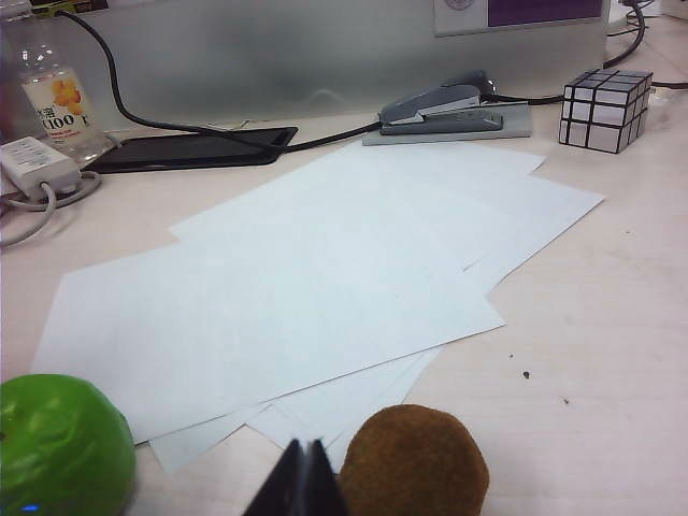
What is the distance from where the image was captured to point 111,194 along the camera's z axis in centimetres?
55.5

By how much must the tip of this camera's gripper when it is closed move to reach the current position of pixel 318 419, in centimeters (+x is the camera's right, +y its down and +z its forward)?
(-0.8, 4.9, 16.4)

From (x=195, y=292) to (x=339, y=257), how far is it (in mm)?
113

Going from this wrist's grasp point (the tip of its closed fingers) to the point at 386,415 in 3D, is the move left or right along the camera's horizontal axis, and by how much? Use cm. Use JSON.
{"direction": "right", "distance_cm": 2.4}

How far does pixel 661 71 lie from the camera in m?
0.607

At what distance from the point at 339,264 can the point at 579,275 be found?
0.548ft

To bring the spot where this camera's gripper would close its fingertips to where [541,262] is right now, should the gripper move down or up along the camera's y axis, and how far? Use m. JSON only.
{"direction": "up", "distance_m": 0.033}

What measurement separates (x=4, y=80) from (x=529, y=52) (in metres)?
0.742

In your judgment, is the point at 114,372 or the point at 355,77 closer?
the point at 114,372

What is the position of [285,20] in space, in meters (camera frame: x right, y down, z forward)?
(-0.081, -0.294, 0.614)

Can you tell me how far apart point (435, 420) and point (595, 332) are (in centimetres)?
13.9

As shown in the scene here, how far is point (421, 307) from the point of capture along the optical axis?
319mm

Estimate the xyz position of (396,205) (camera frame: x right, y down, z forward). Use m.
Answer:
(0.041, -0.045, 0.434)

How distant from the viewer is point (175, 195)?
52.8 centimetres

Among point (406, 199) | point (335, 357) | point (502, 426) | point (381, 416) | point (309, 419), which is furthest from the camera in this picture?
point (406, 199)

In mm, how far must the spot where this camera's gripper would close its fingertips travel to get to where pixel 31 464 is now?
147

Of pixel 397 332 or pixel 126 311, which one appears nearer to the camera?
pixel 397 332

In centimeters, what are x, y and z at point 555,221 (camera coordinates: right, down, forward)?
(15.7, -2.6, 37.6)

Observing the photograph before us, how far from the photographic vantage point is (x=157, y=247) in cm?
43.7

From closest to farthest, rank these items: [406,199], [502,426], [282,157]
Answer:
[502,426], [406,199], [282,157]

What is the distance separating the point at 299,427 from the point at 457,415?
8.2 centimetres

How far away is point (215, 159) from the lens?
582mm

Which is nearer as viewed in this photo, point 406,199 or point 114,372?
point 114,372

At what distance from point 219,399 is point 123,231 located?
0.263 m

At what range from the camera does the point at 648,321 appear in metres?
0.280

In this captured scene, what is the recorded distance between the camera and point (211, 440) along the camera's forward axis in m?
0.260

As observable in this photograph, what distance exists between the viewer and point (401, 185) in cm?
46.6
